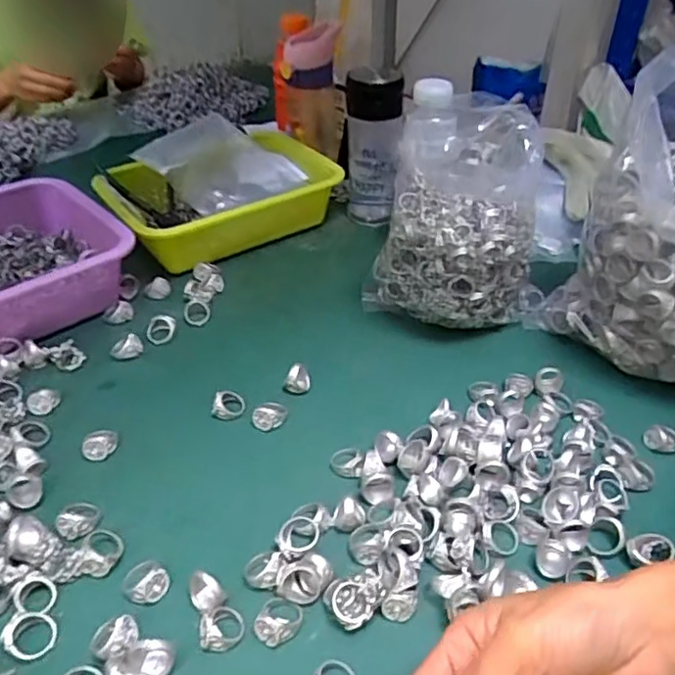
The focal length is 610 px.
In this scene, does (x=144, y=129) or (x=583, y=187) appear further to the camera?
(x=144, y=129)

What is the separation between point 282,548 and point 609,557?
0.223m

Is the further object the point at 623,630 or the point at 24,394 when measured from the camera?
the point at 24,394

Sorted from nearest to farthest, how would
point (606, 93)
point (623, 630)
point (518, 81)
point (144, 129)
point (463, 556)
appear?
point (623, 630)
point (463, 556)
point (144, 129)
point (606, 93)
point (518, 81)

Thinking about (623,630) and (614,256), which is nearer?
(623,630)

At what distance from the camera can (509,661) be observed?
25.2 cm

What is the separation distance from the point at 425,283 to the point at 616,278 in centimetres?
16.5

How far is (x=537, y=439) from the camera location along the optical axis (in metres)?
0.488

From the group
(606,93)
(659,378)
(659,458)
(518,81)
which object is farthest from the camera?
(518,81)

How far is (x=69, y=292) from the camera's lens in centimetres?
61.1

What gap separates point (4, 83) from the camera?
3.375 ft

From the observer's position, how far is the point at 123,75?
1.182m

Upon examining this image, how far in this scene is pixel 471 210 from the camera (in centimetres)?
55.6

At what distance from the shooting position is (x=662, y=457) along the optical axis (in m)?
0.483

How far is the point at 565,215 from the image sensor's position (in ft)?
2.545

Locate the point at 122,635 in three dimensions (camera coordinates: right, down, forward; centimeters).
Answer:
(-13.0, 18.0, 37.2)

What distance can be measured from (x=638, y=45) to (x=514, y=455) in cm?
179.9

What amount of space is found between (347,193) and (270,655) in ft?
2.079

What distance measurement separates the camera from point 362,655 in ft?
1.252

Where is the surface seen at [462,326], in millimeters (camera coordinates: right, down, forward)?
(127, -11, 612)

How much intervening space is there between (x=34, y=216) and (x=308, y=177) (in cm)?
33.6

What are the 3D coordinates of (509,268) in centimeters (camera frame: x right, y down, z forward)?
(16.4, -6.5, 57.2)

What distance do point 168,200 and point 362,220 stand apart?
249 millimetres
